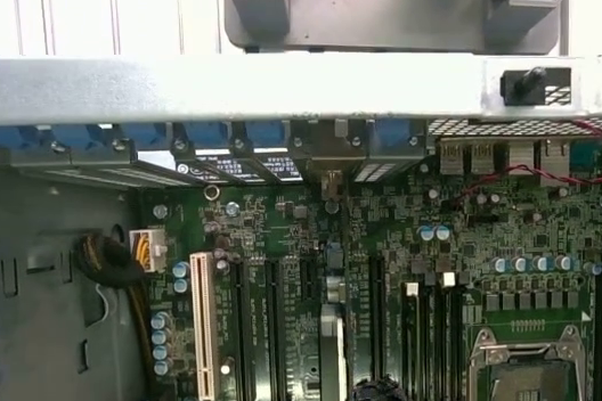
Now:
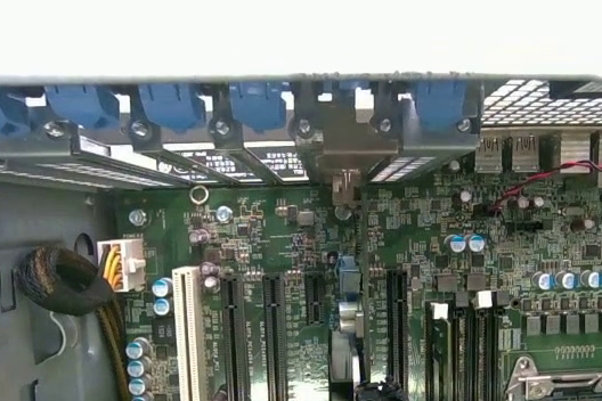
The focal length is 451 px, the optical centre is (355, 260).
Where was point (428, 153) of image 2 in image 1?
[388, 161]
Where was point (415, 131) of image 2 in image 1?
[378, 145]
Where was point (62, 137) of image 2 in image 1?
[124, 150]
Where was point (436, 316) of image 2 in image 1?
[408, 293]
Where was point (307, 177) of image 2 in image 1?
[301, 177]
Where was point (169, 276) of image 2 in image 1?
[186, 260]
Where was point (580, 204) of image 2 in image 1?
[532, 200]
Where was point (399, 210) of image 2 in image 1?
[378, 205]
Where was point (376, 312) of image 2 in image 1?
[360, 291]
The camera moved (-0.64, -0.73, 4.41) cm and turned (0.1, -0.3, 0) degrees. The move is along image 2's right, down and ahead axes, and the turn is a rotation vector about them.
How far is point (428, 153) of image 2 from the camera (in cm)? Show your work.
Match in image 1: (388, 161)
Lens distortion: small
Corrected for the turn = (388, 161) rotated by (-0.1, 0.3, 0) degrees = (390, 162)
Disparity in x = 390 − 428 = -38 px
Pixels from centre = 390 − 355 = 35 px
Depth = (focal length × move right − pixels from centre × move ahead) ÷ disparity = (451 × (-0.64) − 35 × 4.41) ÷ (-38) = (-288.64 − 154.35) ÷ (-38) = -442.99 ÷ (-38) = 11.7 cm
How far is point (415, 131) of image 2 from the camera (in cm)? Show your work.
Match in image 1: (378, 145)
Lens distortion: small
Corrected for the turn = (378, 145) rotated by (-0.1, 0.3, 0) degrees = (380, 146)
Disparity in x = 380 − 415 = -35 px
Pixels from centre = 380 − 355 = 25 px
Depth = (focal length × move right − pixels from centre × move ahead) ÷ disparity = (451 × (-0.64) − 25 × 4.41) ÷ (-35) = (-288.64 − 110.25) ÷ (-35) = -398.89 ÷ (-35) = 11.4 cm
